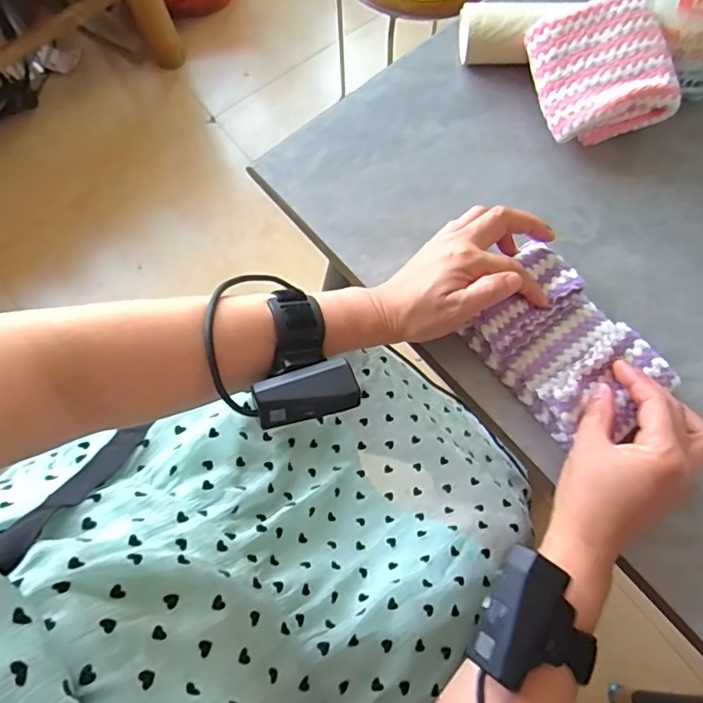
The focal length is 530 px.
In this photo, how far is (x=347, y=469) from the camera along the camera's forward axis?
60.0cm

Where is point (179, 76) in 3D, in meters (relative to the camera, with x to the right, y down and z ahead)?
(-0.412, -0.660, 1.264)

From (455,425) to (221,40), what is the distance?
1.19 m

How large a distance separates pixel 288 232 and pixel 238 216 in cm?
13.4

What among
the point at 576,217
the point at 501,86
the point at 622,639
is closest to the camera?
the point at 576,217

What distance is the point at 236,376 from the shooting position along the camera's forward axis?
356 millimetres

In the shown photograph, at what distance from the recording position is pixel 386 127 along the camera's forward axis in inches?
19.68

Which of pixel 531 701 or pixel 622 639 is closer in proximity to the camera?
pixel 531 701

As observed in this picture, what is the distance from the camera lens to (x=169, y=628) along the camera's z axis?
1.164ft

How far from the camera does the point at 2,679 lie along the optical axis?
0.722 feet

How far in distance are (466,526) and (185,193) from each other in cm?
103.5

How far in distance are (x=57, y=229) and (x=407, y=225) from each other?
1.12m

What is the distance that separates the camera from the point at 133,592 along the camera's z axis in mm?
361

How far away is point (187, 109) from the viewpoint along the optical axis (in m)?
1.23

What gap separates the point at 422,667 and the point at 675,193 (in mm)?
466

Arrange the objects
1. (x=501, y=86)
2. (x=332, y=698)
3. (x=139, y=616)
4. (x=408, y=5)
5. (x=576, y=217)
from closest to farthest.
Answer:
(x=139, y=616) < (x=332, y=698) < (x=576, y=217) < (x=501, y=86) < (x=408, y=5)

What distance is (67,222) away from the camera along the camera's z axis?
1.28 metres

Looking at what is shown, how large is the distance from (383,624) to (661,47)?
54.2cm

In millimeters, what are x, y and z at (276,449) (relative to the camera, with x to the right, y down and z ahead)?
(-75, 99, 540)

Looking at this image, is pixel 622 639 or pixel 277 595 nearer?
pixel 277 595

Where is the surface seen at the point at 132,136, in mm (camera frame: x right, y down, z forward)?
(-517, -510, 1254)

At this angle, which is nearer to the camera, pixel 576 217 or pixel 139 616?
pixel 139 616

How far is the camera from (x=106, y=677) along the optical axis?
1.017 feet
